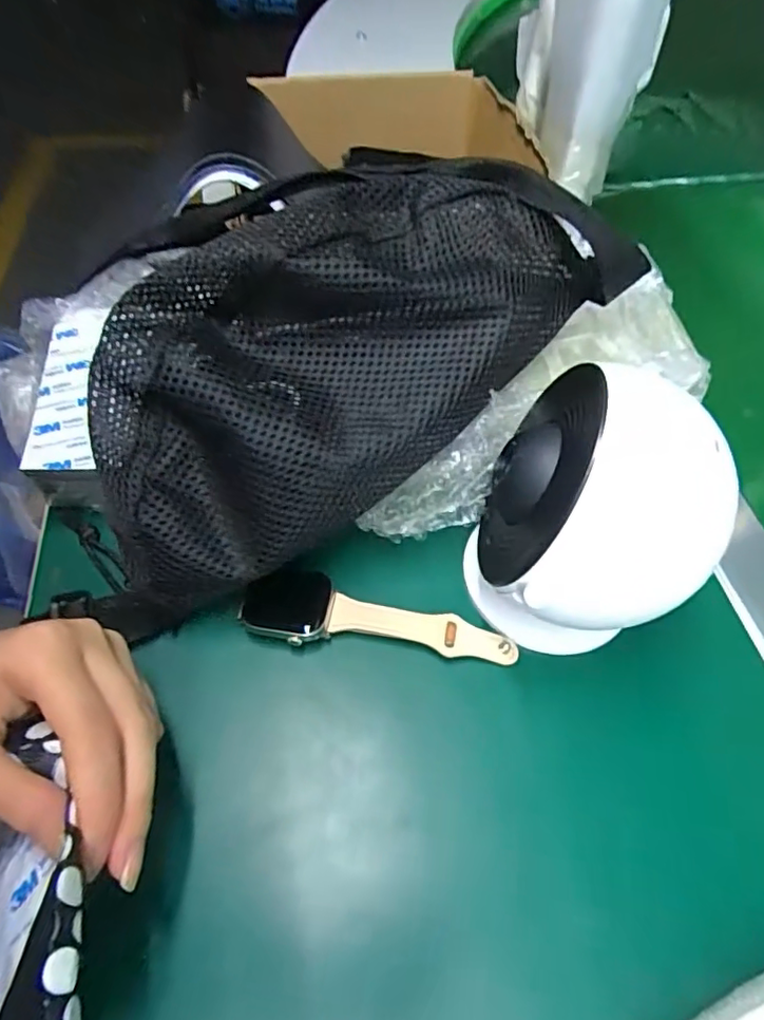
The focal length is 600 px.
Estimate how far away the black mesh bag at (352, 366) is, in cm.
28.3
